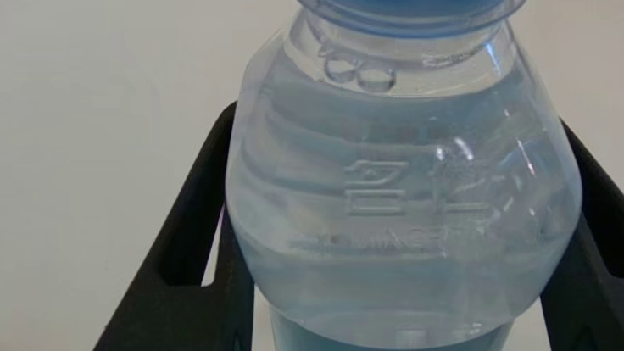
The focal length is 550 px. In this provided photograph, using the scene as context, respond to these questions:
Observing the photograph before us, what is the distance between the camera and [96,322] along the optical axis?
229 mm

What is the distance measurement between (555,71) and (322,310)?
0.780 ft

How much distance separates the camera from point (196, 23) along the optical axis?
0.334 m

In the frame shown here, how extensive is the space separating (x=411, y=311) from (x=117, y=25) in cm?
30.4

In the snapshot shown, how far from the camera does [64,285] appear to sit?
0.788 ft

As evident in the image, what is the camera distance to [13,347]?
227 mm

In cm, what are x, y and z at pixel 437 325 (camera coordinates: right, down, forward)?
(2.2, 2.6, 9.5)

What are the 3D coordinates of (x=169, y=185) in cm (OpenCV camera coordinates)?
(-6.6, 0.4, 26.5)

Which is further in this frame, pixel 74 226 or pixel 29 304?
pixel 74 226

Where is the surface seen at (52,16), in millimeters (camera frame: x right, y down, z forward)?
(-164, -101, 351)

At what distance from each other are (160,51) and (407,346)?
0.270 metres

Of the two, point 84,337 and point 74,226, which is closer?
point 84,337

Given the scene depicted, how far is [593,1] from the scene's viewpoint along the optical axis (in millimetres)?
309

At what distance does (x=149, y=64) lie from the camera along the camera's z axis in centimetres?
31.6

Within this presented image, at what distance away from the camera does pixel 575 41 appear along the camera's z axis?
292 millimetres

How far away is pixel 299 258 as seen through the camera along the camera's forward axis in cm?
9.6

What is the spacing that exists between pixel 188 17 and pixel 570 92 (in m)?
0.227

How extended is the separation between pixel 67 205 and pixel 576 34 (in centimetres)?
28.2

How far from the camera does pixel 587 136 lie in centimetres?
25.3

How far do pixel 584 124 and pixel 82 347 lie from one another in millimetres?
243
